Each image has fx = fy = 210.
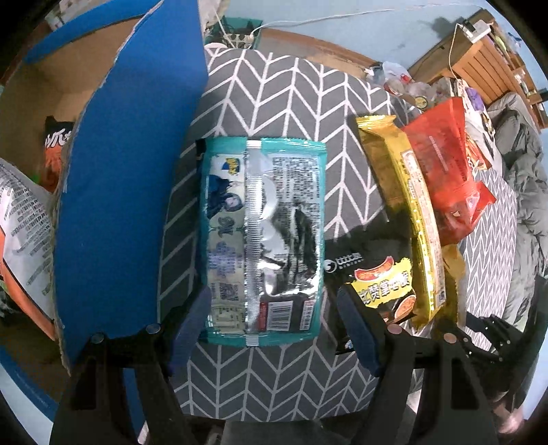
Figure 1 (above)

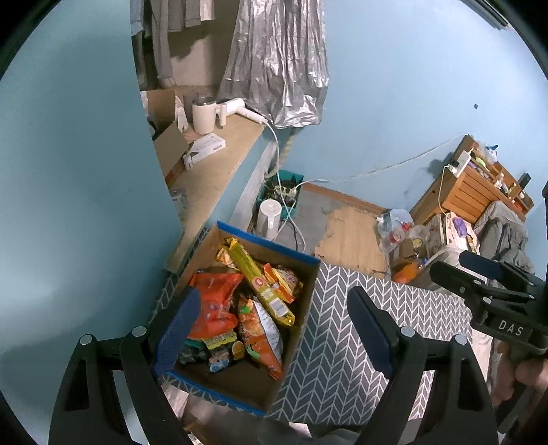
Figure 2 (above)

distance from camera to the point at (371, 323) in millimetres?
81 millimetres.
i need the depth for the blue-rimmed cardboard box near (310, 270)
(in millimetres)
410 millimetres.
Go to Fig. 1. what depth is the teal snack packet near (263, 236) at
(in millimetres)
138 millimetres.
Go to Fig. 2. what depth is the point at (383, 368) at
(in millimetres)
64 millimetres.
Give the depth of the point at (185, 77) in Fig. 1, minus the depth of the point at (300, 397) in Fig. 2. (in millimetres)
-229 millimetres.
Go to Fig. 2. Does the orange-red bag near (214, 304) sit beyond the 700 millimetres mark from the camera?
No.
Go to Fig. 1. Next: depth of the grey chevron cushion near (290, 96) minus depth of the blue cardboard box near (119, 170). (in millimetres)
84 millimetres.
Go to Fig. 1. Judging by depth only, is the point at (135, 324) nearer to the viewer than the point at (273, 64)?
Yes.
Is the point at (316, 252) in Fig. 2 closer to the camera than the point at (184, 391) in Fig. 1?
No.
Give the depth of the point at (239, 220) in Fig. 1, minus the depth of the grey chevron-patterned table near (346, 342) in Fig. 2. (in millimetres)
-269 millimetres.
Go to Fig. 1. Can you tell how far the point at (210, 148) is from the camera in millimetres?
136 millimetres.
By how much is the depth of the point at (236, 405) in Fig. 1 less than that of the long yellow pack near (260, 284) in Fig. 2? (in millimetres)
220 millimetres.
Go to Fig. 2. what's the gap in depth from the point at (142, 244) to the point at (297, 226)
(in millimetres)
1076 millimetres.
